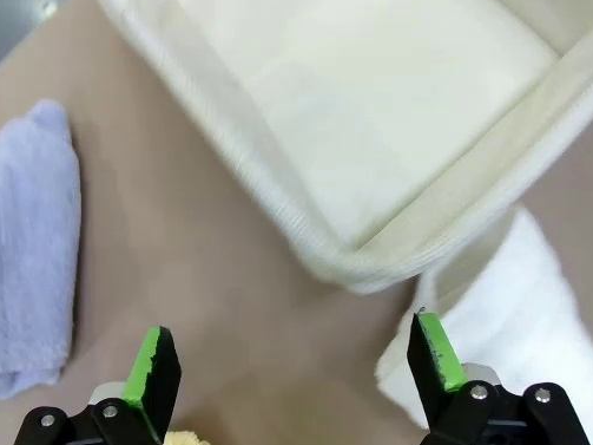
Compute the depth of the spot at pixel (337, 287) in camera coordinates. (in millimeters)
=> About 250 mm
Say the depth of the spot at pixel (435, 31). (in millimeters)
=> About 250 mm
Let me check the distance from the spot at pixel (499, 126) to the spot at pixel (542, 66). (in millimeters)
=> About 62 mm
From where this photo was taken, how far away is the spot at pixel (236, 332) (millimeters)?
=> About 254 mm
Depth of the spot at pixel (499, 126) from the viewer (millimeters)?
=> About 237 mm
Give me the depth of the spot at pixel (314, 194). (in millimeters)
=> About 249 mm
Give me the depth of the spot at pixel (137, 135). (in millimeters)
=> About 271 mm
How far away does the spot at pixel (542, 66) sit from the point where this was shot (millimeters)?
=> About 241 mm
